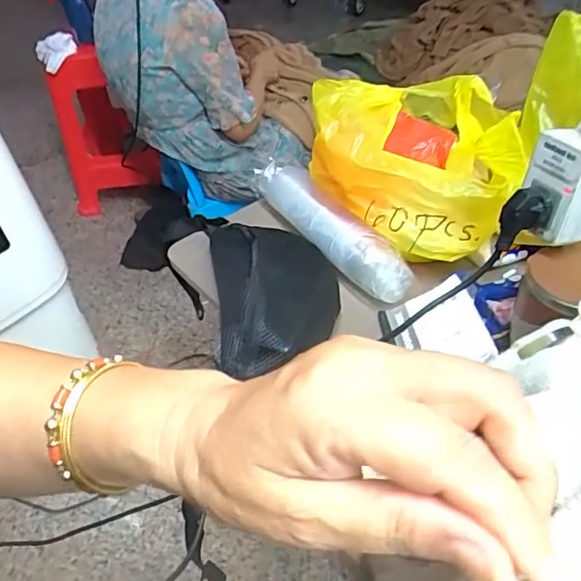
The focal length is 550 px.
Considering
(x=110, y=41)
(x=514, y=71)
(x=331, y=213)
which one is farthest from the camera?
(x=514, y=71)

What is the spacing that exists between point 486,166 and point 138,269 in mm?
1142

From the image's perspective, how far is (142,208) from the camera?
71.90 inches

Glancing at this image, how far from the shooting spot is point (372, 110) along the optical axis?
25.50 inches

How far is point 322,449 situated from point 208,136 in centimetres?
115.4

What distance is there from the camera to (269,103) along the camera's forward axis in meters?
1.382

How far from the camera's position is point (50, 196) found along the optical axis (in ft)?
6.135

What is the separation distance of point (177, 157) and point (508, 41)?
2.830 ft

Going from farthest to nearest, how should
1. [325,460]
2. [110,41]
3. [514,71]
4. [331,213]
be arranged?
[514,71], [110,41], [331,213], [325,460]

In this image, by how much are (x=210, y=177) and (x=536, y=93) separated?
84.1cm

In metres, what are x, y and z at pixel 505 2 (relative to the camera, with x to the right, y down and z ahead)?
(0.788, -1.058, 2.015)

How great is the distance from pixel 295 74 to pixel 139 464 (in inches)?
51.92

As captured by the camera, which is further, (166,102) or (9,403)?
(166,102)

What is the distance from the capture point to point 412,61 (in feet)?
7.317

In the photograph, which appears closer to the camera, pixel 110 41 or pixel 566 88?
pixel 566 88

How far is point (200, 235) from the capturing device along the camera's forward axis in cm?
79.8

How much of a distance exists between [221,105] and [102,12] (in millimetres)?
317

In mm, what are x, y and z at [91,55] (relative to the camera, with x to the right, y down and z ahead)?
(-542, -638, 1489)

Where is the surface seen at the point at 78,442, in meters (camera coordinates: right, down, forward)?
(-0.090, 0.064, 0.232)

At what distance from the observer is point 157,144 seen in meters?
1.252

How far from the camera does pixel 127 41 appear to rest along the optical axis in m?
1.107

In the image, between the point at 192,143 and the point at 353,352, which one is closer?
the point at 353,352

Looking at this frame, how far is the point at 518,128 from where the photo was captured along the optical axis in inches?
24.89
